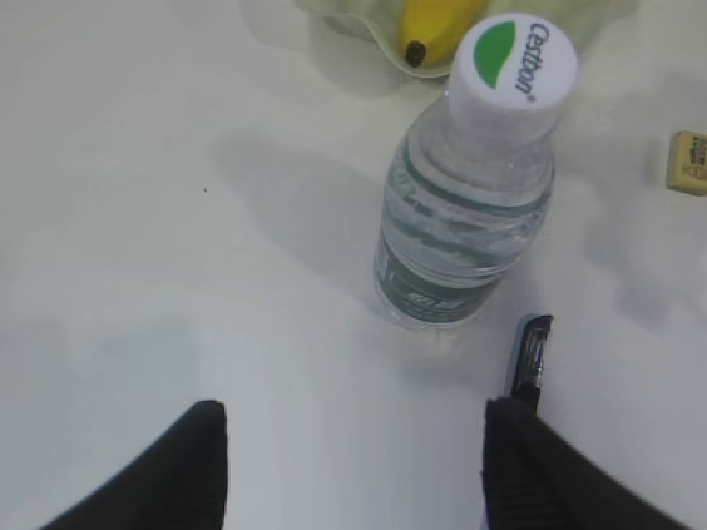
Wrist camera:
A time-of-flight sensor at the camera times light round trips. Which gives the shorter round trip: the yellow banana or the bottle near [473, 169]? the bottle
To push the yellow banana away from the gripper, which side of it should your hand go on, right or left, as seen from the camera? left
In a nearest-first ordering of the bottle near [473, 169] and the yellow banana by distance from the camera, would placing the yellow banana first be correct or wrong? wrong
Suppose a hand presses on the camera-view right side of the yellow banana and shoves it sideways; will the yellow banana go away from the gripper or toward the gripper? toward the gripper
